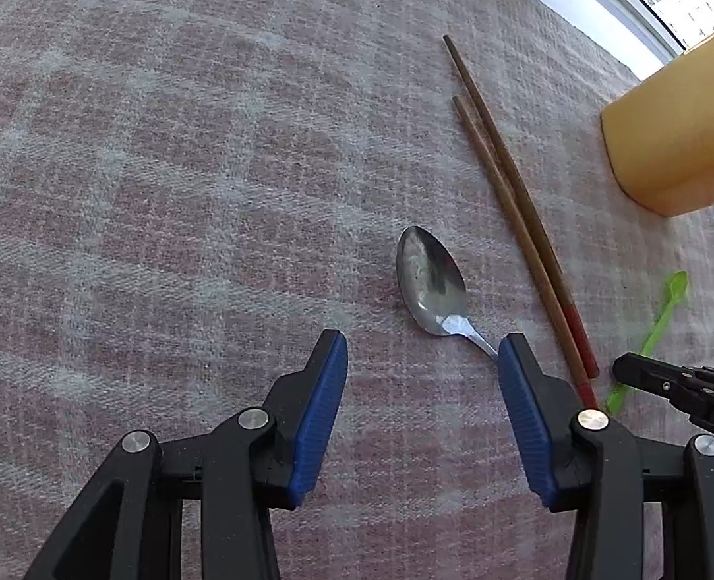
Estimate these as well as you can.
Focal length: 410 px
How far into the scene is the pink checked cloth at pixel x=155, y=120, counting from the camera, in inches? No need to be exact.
I'd estimate 5 in.
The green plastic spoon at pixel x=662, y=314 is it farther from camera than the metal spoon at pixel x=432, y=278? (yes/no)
Yes
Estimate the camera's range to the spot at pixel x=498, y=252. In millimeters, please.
The camera is 193 mm from the spot at pixel x=498, y=252.
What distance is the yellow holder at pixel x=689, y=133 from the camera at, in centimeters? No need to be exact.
Maybe 19 cm.
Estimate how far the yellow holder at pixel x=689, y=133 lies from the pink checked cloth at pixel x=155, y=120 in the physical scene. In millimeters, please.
I'd say 315 mm.
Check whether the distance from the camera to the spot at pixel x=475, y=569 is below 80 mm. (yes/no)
No
